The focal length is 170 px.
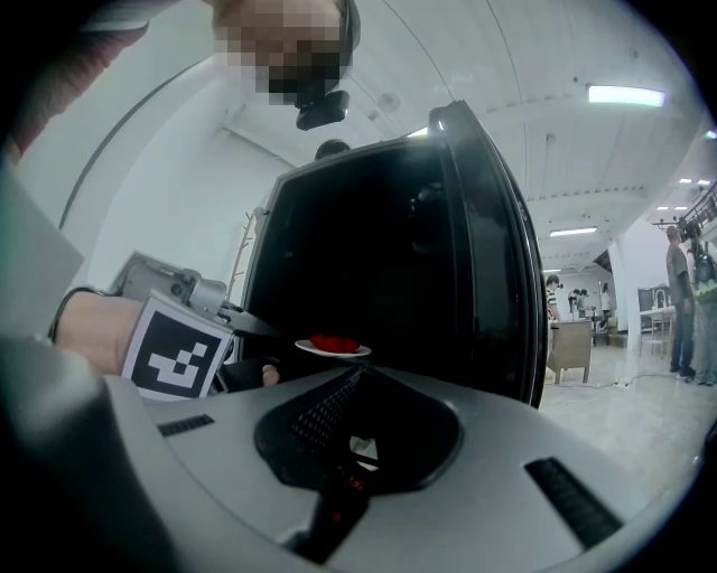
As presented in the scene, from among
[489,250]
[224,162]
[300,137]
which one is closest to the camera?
[489,250]

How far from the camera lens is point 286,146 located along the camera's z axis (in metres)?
1.699

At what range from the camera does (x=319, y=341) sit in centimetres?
28.2

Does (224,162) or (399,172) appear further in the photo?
(224,162)

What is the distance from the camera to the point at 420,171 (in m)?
0.230

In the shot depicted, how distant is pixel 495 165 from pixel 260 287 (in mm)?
364

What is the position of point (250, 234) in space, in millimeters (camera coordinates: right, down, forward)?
(-1143, -484, 1495)

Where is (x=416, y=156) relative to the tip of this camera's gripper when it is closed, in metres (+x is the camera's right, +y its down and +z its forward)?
(0.087, -0.246, 0.112)

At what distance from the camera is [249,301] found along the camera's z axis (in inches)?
10.13

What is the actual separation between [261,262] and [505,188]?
35.0 centimetres

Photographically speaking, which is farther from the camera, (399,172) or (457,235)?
(399,172)

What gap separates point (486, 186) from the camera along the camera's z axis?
120 mm

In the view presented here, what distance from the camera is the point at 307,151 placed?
1.805 metres

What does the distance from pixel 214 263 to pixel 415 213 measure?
1.829 metres

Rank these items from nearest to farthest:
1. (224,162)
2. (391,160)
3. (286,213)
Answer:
1. (391,160)
2. (286,213)
3. (224,162)

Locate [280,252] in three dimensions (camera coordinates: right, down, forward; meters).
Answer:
(-0.164, -0.059, 0.312)

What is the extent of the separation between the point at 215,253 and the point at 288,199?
1.618 m

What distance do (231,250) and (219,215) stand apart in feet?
1.277

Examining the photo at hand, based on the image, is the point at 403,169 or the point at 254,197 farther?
the point at 254,197

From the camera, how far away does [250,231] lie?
149.3cm

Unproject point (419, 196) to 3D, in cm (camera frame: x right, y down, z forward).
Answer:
(8.6, -13.3, 23.9)

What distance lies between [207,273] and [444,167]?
1.893 meters

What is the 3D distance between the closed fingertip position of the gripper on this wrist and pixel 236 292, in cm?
176.9

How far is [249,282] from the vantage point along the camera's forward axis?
0.878 feet

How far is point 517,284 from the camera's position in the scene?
0.095 meters

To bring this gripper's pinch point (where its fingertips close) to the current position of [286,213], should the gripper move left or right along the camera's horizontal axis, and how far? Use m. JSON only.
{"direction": "left", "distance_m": 0.151}
